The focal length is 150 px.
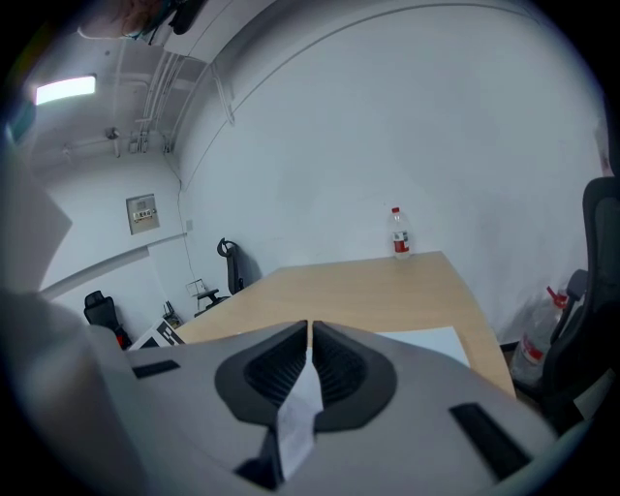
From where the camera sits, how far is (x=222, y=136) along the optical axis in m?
1.014

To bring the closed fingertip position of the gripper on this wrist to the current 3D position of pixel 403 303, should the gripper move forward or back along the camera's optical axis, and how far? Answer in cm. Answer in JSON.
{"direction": "forward", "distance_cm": 24.2}

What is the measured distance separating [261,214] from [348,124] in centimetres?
79.9

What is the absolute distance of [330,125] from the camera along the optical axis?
2.013ft

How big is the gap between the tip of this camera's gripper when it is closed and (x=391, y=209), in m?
0.634

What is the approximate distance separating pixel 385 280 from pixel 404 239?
8.52 inches

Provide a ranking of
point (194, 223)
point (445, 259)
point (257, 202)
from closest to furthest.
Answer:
point (445, 259) < point (257, 202) < point (194, 223)

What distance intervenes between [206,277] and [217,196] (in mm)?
1529

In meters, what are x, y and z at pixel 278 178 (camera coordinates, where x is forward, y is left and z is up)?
(0.864, 0.212, 0.437)

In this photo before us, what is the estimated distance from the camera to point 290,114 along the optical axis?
2.254 ft

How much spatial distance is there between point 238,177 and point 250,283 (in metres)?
0.993

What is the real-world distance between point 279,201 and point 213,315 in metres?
0.745

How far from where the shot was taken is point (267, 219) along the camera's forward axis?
101.2cm

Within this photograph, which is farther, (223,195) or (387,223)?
(223,195)

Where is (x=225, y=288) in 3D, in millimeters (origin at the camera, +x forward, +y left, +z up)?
(1787, 1182, -555)

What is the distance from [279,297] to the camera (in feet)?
1.974

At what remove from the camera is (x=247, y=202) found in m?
1.071

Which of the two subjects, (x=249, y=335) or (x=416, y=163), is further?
(x=416, y=163)

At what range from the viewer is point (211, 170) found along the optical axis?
121.9cm

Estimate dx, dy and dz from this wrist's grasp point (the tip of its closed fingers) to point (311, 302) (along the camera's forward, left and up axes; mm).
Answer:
(391, -5, -142)

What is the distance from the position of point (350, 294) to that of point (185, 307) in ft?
8.658

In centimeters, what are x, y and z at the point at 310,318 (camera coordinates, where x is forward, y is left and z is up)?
(41.5, 0.4, -21.3)

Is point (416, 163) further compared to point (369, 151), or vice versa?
point (369, 151)

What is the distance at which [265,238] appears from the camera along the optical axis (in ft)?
3.549

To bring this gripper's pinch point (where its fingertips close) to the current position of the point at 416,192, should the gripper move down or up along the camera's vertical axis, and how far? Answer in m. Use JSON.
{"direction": "up", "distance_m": 0.294}

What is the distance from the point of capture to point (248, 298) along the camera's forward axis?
67.0 centimetres

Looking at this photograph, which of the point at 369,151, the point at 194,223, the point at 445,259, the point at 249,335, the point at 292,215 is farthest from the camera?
the point at 194,223
